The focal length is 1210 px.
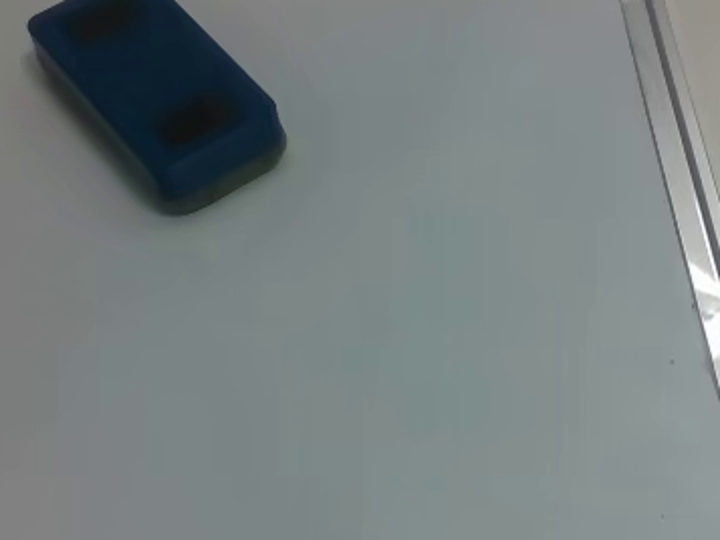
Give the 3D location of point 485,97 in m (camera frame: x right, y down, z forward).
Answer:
(0.049, -0.068, 0.482)

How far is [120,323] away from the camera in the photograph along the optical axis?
0.432 metres

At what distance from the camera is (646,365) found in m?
0.395

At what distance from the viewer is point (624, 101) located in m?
0.472

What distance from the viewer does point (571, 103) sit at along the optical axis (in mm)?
475

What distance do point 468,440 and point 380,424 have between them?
3.0cm

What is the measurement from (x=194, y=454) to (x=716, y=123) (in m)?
0.233

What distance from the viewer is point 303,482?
382mm

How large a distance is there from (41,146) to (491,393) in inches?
8.48

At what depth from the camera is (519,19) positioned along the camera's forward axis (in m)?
0.509

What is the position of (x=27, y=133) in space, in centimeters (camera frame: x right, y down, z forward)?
(-13.3, -5.4, 49.8)

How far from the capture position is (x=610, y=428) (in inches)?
15.02

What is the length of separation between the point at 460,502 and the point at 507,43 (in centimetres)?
21.2

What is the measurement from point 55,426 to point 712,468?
0.213 metres

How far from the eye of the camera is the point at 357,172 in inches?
18.31

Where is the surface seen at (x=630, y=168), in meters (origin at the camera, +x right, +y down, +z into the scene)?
(0.100, -0.038, 0.450)

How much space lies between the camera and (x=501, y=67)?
0.493m

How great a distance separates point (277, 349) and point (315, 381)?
0.020 m
